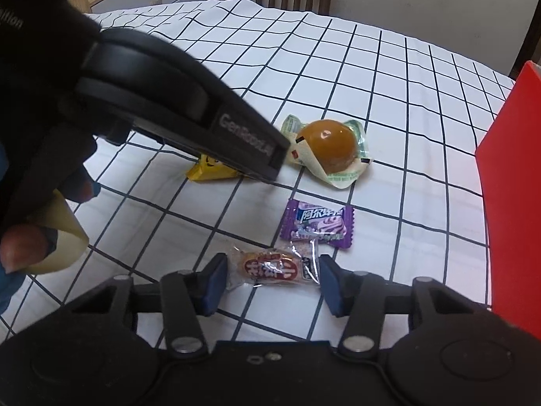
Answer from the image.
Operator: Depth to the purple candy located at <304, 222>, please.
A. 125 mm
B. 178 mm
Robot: B
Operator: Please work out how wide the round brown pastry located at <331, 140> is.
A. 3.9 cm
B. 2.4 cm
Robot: A
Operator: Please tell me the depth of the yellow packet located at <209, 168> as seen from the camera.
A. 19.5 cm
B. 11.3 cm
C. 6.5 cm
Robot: A
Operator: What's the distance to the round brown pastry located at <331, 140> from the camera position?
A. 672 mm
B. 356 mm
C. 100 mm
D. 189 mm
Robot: D
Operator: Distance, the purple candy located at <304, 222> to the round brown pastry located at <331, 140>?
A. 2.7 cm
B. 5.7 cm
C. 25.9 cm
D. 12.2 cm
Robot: B
